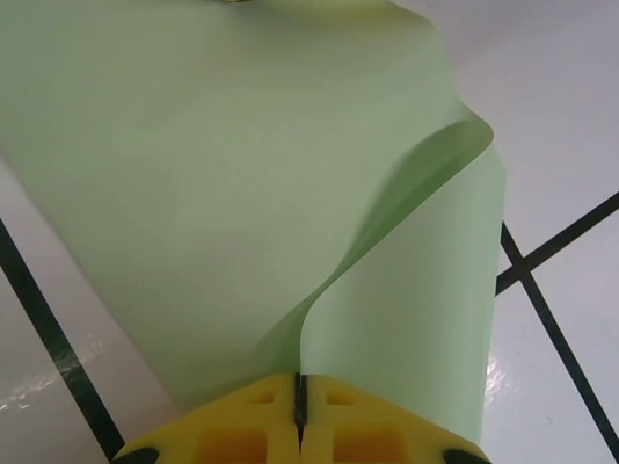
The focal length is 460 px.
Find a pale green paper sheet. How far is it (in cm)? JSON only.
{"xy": [208, 146], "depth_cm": 9.8}
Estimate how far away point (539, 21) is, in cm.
12.7
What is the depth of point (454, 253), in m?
0.109
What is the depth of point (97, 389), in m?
0.087
